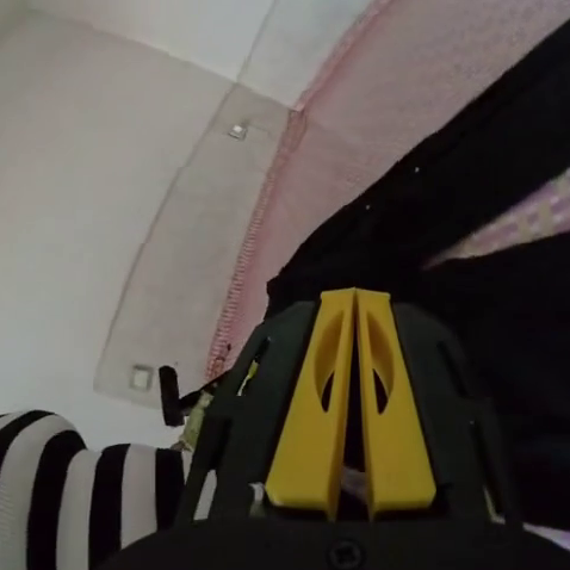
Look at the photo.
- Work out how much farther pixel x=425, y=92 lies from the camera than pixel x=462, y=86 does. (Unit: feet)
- 0.4 feet
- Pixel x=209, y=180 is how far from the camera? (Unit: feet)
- 4.9 feet
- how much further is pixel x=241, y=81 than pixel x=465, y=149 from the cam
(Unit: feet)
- 4.0 feet
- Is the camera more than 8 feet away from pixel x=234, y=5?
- no
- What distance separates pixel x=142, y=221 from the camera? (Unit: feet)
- 4.6 feet
